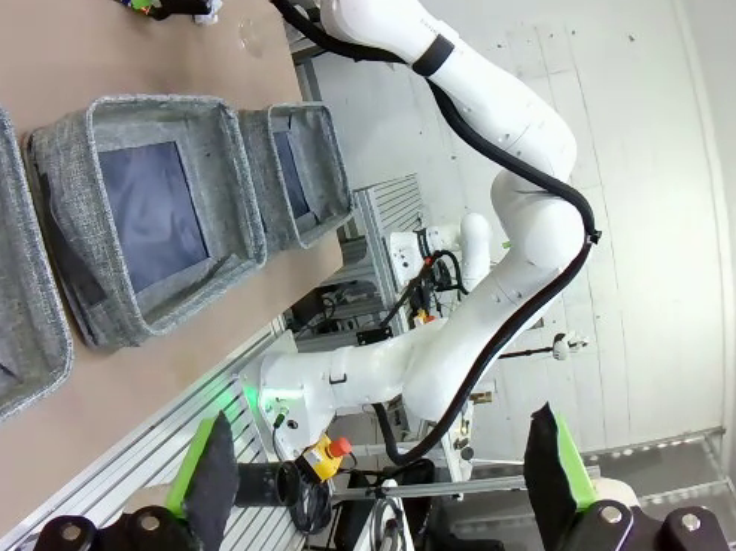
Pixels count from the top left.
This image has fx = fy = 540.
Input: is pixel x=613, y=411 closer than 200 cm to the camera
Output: No
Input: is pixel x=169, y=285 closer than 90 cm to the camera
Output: Yes
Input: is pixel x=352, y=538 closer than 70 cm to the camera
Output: No
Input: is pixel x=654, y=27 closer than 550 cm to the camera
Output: Yes
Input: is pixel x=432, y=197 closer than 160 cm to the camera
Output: No
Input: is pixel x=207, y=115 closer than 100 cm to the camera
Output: Yes
